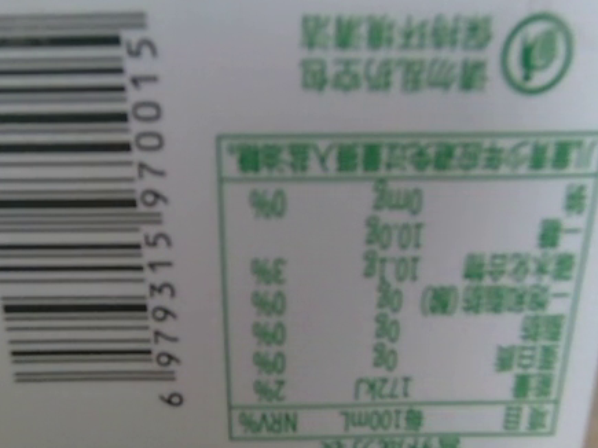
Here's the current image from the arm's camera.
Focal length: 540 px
1. I want to know how far point (509, 133) is from the camera. Tell me briefly.
Point (509, 133) sits about 3.9 centimetres away.
2. distance from camera to point (260, 276)? Tell me briefly.
Close to 4.2 centimetres.
3. Based on this photo, what's the distance between point (509, 133) and point (260, 276)? Tell me briefly.
Roughly 2.1 centimetres.
4. Tell me how far it is between point (547, 287) and point (386, 440). Tell me briefly.
Somewhere around 1.9 centimetres.
